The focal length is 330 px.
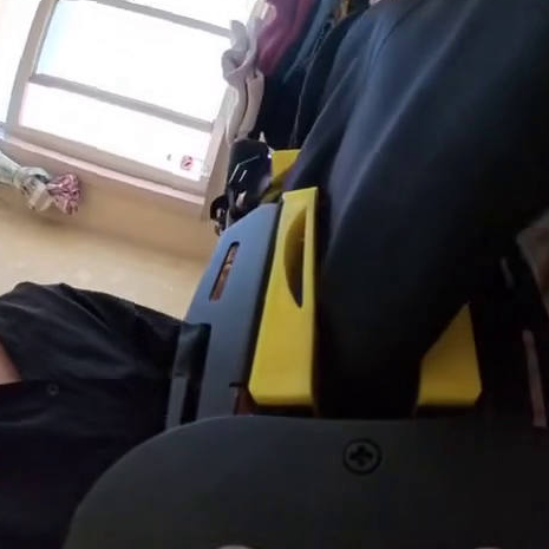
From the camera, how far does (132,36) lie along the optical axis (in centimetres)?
156.5

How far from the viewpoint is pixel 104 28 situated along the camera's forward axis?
154.2 cm

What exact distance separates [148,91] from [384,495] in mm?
2093

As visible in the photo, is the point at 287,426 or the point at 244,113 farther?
the point at 244,113

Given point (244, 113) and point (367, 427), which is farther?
point (244, 113)

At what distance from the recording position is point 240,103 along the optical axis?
77.0cm

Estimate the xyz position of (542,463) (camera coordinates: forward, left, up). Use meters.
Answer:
(0.040, -0.041, -0.035)

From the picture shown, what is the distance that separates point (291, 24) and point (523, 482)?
2.847ft

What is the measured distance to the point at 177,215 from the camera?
182.3cm

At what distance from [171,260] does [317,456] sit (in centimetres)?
192.4

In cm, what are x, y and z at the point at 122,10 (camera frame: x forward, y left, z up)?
(150.0, 102.9, 145.2)

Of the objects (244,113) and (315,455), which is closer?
(315,455)

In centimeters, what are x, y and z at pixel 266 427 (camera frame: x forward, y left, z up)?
(5.7, 0.3, -2.7)

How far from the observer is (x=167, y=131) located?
1764 millimetres

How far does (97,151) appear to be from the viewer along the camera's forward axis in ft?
5.689

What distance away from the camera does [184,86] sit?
66.42 inches

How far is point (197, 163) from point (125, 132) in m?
0.478

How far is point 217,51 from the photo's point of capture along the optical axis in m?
1.616

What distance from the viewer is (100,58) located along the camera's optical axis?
5.269ft

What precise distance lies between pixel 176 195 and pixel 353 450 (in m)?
1.849

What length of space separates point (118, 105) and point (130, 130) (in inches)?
6.45
